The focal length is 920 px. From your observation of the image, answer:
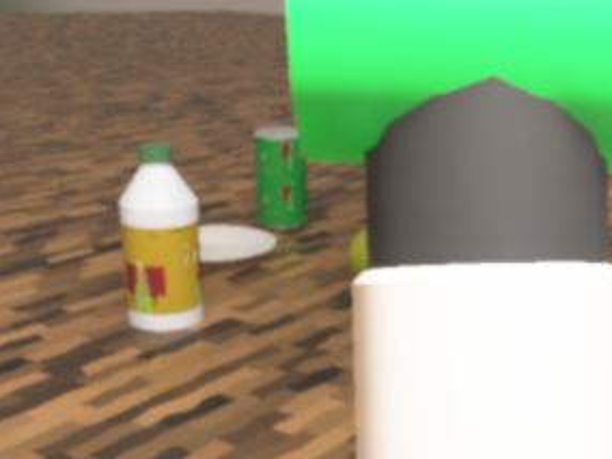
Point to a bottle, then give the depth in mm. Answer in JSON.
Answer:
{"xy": [160, 244], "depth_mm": 846}

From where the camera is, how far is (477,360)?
8.10 inches

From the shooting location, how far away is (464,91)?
8.48 inches

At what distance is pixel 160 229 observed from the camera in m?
0.842

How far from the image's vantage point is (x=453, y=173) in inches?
8.46

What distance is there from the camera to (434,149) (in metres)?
0.217

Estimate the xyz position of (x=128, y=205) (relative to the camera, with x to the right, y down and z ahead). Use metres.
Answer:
(-0.154, -0.019, 0.846)

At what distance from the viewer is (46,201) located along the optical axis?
134.9cm

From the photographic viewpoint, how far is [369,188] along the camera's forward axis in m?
0.238

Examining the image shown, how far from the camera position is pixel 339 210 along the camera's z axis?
1.310m

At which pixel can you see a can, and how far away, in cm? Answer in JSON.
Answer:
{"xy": [279, 177], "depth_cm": 118.9}
